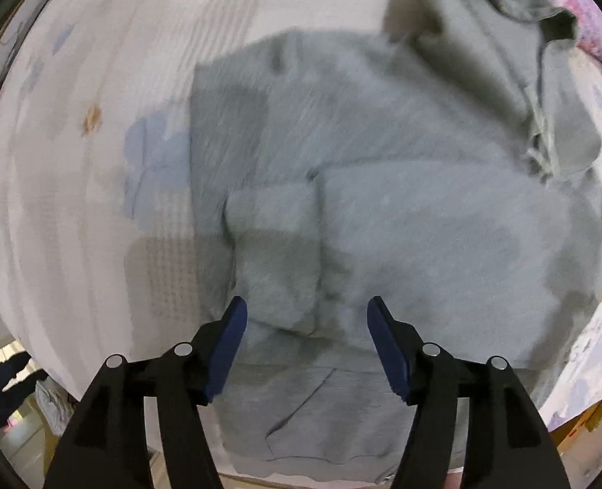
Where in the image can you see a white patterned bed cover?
[84, 180]

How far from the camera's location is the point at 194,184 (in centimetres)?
17.3

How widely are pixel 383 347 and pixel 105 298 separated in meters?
0.256

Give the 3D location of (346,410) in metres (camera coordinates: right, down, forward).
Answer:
(0.032, 0.120, 0.149)

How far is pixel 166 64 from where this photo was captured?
0.163 m

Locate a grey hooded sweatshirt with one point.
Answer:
[408,221]

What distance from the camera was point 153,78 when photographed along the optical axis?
0.166 metres

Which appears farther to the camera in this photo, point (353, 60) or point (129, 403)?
point (353, 60)

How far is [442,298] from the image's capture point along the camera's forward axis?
0.433 feet

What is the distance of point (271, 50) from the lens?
0.154 m

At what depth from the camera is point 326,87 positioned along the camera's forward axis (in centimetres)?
15.0

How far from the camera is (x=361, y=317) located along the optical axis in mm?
142

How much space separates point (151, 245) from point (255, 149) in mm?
116

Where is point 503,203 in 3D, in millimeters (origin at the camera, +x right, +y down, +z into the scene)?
(133, -26, 122)

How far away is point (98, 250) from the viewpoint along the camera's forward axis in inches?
7.30

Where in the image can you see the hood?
(557, 112)

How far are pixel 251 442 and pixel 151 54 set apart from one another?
15.00 inches

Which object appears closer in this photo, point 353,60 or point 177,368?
point 177,368

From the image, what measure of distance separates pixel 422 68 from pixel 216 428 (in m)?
0.347

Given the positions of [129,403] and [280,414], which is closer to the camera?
[129,403]
